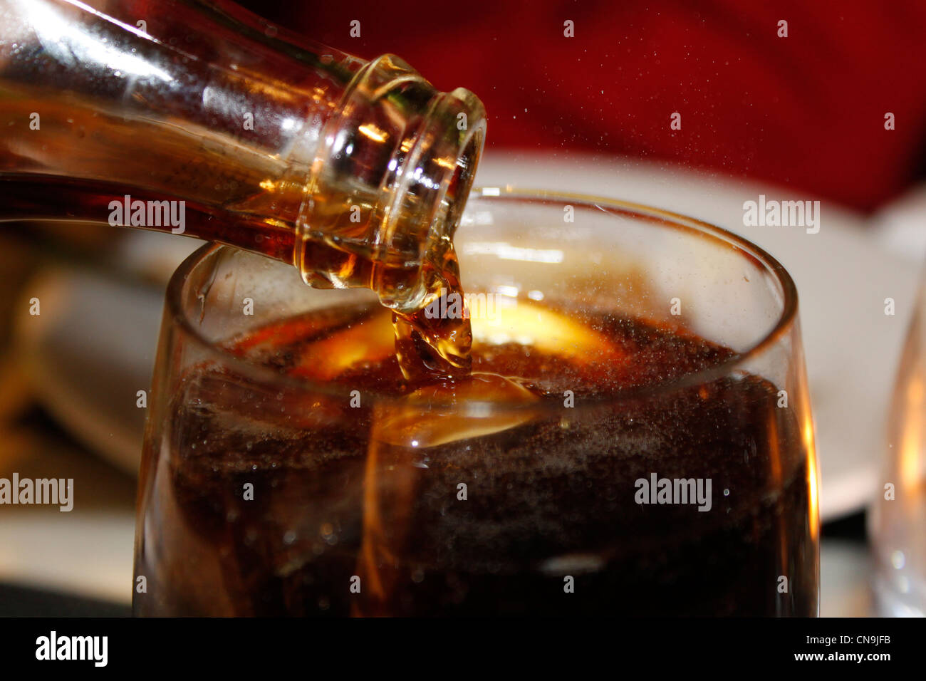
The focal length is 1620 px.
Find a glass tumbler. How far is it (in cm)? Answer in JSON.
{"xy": [490, 442], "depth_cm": 16.9}
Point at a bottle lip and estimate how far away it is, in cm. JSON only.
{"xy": [392, 176], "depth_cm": 19.1}
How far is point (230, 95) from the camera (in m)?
0.197
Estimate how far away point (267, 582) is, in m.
0.176
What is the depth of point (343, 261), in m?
0.195
